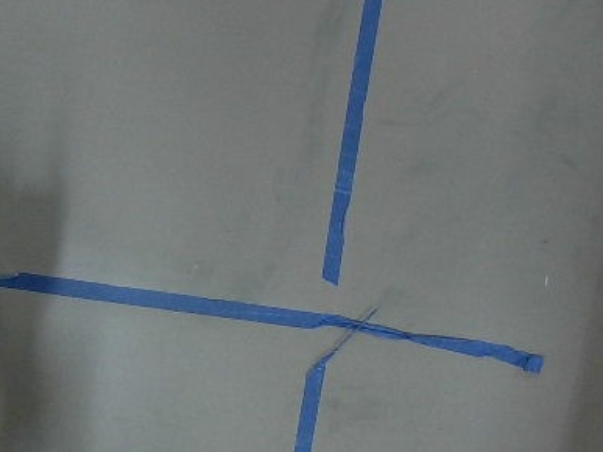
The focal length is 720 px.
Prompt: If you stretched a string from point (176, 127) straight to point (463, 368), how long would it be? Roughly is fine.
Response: 22 centimeters

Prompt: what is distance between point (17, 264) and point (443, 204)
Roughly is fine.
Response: 24 centimeters

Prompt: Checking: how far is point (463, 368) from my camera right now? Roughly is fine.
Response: 43 centimeters

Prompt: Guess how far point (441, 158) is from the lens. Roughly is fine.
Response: 42 centimeters

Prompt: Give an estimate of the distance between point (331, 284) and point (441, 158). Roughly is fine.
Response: 10 centimeters

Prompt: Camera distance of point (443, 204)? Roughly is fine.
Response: 42 centimeters

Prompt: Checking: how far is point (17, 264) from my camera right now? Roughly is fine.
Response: 41 centimeters

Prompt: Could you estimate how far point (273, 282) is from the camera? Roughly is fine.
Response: 42 centimeters

